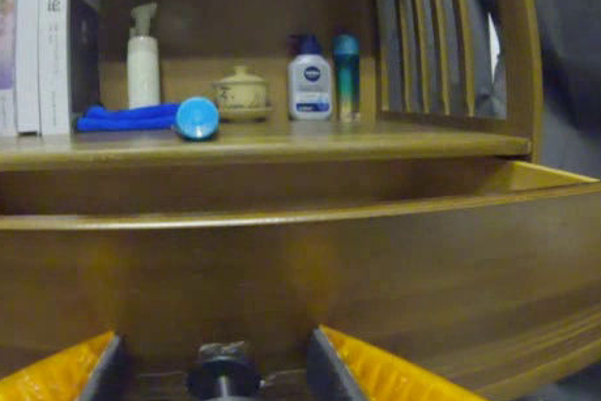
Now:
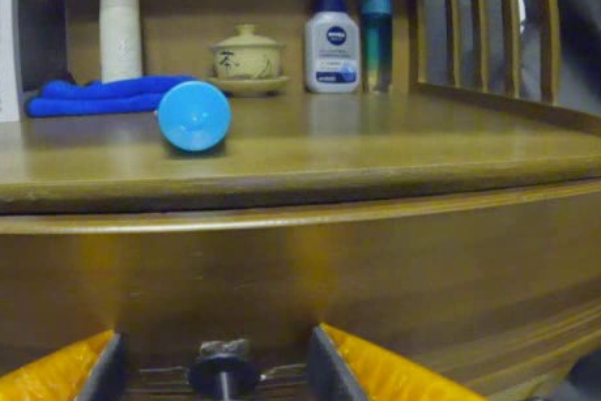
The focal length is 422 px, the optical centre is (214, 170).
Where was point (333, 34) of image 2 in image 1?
[310, 72]
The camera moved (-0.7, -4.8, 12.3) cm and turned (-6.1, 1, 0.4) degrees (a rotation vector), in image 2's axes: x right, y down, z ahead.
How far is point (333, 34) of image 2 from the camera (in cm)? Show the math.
In image 1: (310, 72)
Lens distortion: too large to triangulate
Estimated depth: about 42.8 cm
